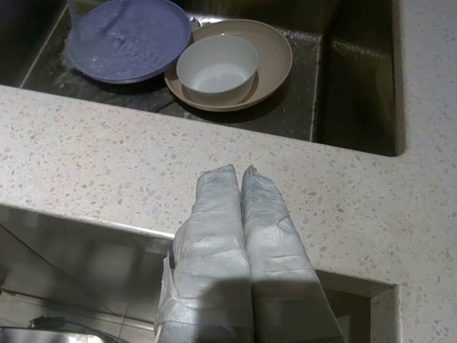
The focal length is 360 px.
Input: please estimate depth for the purple plate located at column 129, row 37
Output: 577 mm
Input: narrower than 300 mm, the bowl located at column 216, row 66?
Output: yes
Input: please estimate depth for the beige plate located at column 269, row 41
Output: 566 mm
